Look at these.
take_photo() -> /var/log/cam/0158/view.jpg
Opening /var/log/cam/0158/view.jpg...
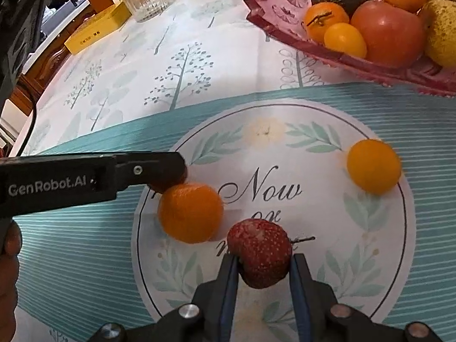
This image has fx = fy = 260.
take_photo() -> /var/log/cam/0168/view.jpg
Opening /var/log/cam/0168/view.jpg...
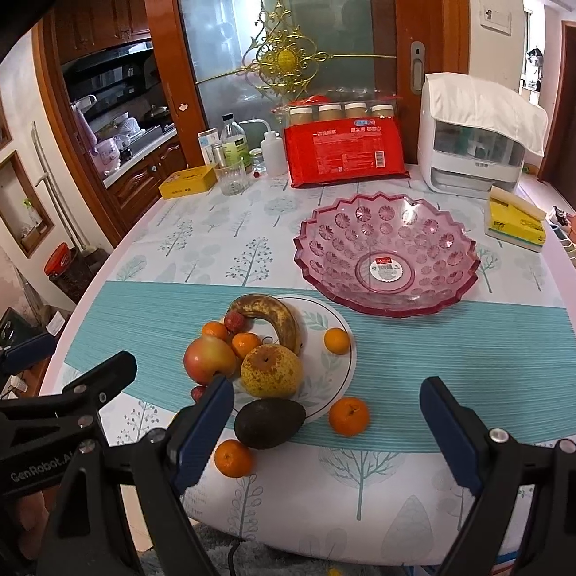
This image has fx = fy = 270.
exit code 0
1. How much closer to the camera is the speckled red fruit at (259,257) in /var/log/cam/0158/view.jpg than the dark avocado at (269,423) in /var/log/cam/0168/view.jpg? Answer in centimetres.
15.1 centimeters
